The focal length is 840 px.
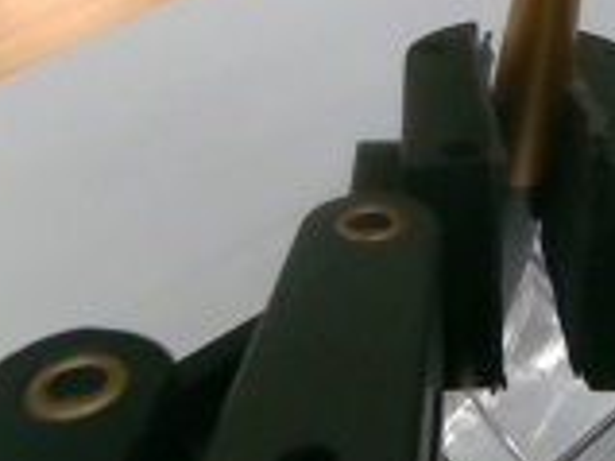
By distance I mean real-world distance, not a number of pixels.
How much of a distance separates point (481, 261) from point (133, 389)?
3.7 centimetres

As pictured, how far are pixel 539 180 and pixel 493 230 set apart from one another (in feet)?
0.069

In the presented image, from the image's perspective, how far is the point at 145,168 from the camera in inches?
12.18

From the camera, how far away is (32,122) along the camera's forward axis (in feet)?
1.059

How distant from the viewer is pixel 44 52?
1.206 ft

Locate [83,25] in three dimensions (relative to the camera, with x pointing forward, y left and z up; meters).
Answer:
(0.374, 0.093, 0.088)

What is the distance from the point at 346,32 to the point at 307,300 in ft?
0.916

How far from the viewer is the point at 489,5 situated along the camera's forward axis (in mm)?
341

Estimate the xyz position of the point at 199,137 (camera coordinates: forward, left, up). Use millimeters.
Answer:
(315, 38, 34)

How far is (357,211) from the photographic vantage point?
0.083 meters

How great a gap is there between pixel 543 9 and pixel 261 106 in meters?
0.235

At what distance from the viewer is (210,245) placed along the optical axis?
0.292 meters

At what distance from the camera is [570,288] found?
9.2cm

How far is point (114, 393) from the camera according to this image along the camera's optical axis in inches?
2.67

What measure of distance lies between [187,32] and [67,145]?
65mm

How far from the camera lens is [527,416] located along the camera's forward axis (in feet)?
0.799

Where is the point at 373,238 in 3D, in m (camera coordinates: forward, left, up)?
(0.079, -0.006, -0.001)
